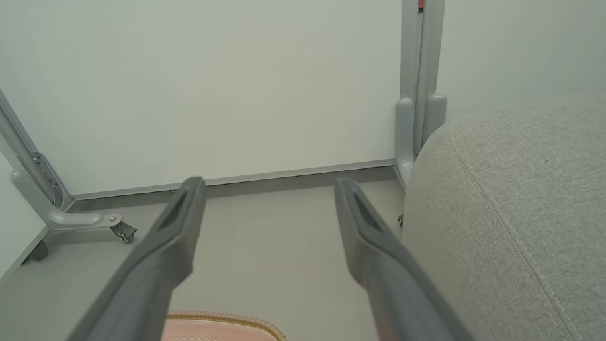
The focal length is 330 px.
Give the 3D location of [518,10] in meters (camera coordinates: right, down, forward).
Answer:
(0.415, -0.310, 0.664)

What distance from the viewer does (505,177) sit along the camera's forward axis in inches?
13.67

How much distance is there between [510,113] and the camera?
430 millimetres

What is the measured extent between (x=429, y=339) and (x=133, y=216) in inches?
38.99

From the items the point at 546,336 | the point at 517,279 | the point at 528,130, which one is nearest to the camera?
the point at 546,336

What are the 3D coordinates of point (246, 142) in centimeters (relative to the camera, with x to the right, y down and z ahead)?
(-14.4, -7.1, 81.2)

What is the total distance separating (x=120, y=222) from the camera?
784 millimetres

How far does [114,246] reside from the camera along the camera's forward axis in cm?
81.6

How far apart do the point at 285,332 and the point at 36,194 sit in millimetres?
701

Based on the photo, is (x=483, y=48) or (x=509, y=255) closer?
(x=509, y=255)

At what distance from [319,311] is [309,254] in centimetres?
13.4

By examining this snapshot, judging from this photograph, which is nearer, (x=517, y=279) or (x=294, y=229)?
(x=517, y=279)

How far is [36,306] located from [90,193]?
12.97 inches

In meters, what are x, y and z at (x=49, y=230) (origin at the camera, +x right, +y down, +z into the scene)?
(-0.684, 0.164, 0.790)

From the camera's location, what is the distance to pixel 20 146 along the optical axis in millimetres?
755

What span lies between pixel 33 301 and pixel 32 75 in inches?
21.60

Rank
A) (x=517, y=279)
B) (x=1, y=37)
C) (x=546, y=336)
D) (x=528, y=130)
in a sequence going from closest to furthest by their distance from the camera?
(x=546, y=336) < (x=517, y=279) < (x=528, y=130) < (x=1, y=37)

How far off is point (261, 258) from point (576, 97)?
0.596m

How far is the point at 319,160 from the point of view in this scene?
0.849 meters

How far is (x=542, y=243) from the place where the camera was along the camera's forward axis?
28.2cm

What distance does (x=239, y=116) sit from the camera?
2.526ft

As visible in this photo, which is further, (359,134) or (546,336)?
(359,134)

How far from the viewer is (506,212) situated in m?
0.320
